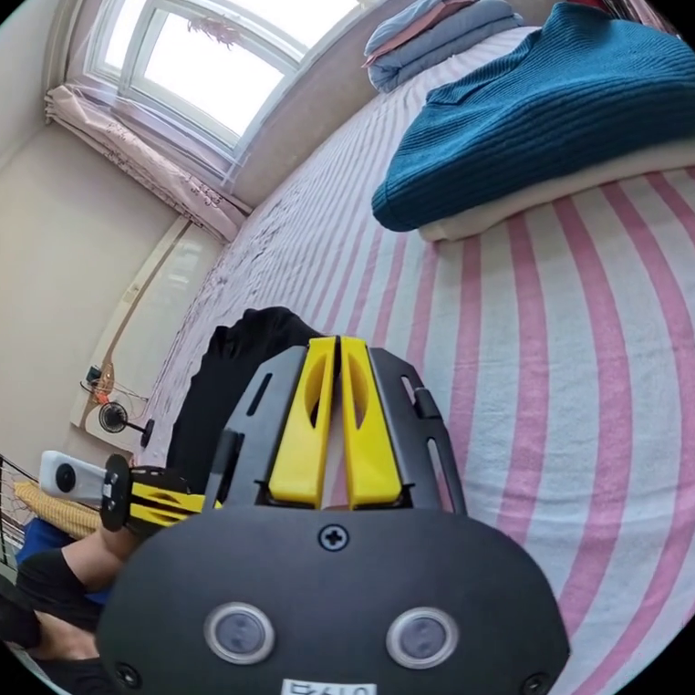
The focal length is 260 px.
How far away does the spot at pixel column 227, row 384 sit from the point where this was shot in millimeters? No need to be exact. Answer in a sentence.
The distance from the camera to the spot at pixel column 227, row 384 comes out to 488 mm.

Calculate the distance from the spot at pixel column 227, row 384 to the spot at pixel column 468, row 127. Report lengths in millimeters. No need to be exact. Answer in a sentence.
The estimated distance from the spot at pixel column 468, row 127 to the spot at pixel column 227, row 384 is 557 mm.

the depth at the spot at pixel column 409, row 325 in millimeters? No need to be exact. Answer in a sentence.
The z-distance from the camera to the spot at pixel column 409, row 325 is 203 mm.

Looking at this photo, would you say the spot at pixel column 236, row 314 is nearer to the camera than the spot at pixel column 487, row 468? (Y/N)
N

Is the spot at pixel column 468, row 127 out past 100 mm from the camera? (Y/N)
Y

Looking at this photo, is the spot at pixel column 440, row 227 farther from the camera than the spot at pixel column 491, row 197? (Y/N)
Y

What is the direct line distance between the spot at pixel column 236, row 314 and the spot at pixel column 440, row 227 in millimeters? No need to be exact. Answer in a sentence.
Measured point to point, the spot at pixel column 236, row 314 and the spot at pixel column 440, row 227 are 647 mm apart.

